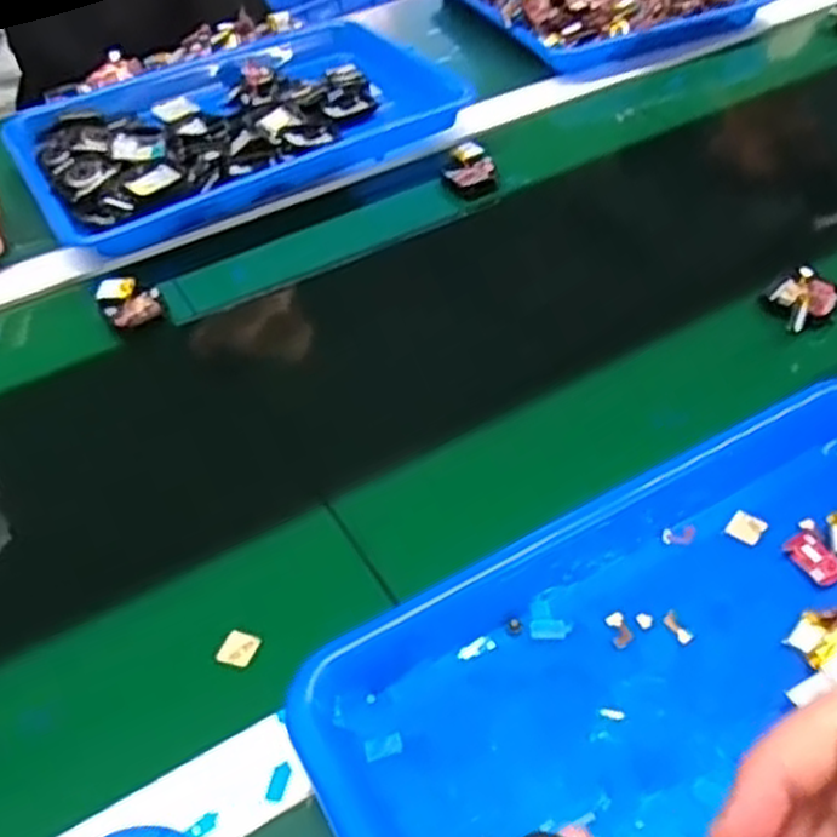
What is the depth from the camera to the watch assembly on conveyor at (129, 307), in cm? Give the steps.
Edges: (96, 303), (164, 303)
Physical size across the line of sight: about 4.5 cm
Size in pixels = 164 - 96 = 68 px
Focal length: about 920 px
Distance = focal length * physical size / size in pixels = 920 * 4.5 / 68 = 60.9 cm
